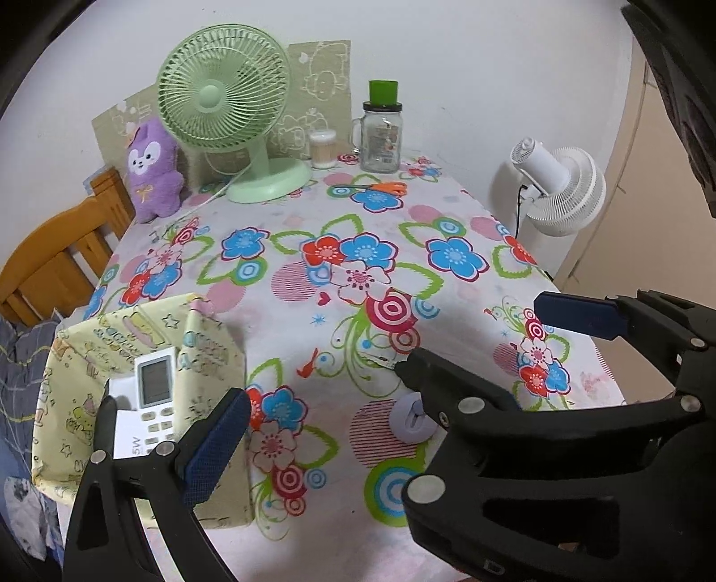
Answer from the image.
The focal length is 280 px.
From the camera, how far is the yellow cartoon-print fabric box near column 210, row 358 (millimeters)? Close to 164 mm.
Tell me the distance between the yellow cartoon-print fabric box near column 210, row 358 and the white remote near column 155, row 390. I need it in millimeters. About 64 mm.
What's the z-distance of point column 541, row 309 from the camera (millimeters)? Somewhere near 130 mm.
